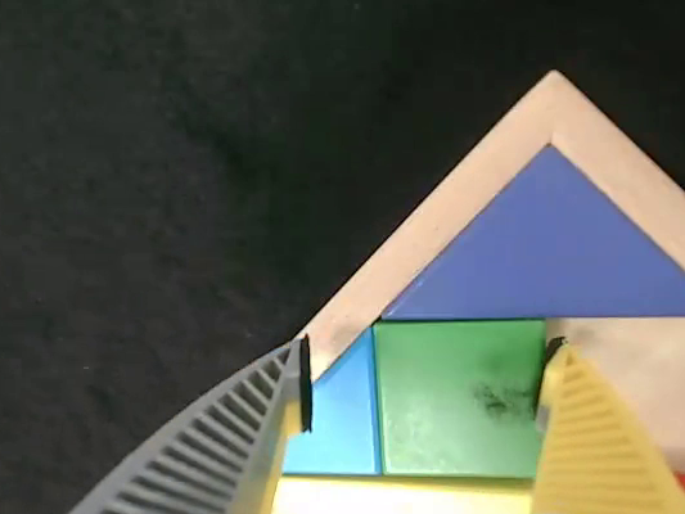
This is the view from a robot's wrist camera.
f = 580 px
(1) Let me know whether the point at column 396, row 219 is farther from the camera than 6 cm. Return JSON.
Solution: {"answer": true}
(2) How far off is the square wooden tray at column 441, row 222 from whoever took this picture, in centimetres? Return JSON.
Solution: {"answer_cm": 12.2}
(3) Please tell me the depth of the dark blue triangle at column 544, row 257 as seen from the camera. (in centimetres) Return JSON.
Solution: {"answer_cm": 12.0}
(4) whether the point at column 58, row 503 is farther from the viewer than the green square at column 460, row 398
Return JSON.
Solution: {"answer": true}
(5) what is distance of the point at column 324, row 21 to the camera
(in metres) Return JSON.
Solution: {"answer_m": 0.119}
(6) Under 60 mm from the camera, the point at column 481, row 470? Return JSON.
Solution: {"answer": false}
